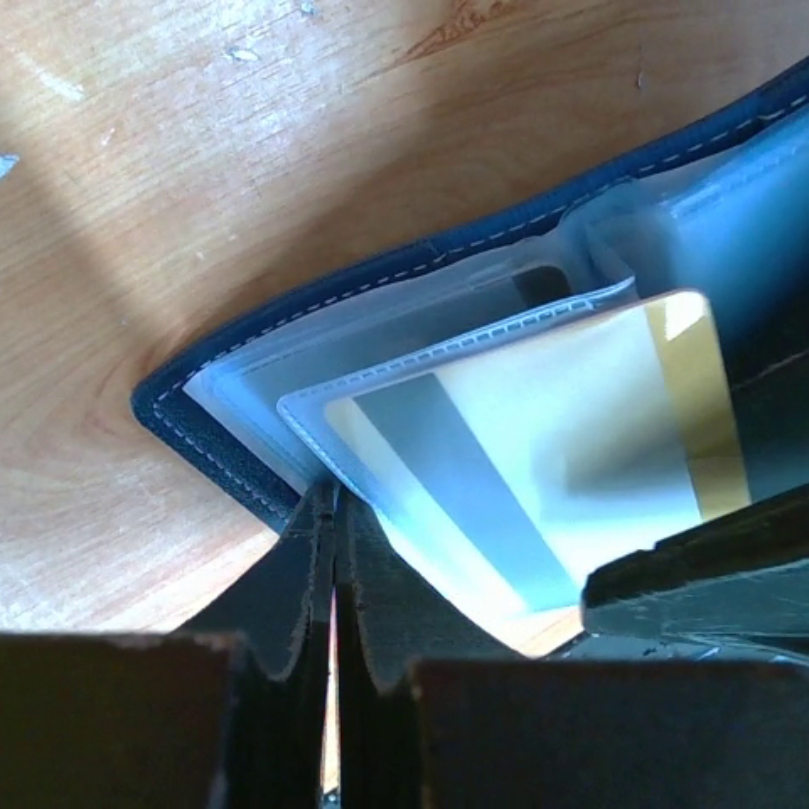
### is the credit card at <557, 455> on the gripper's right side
yes

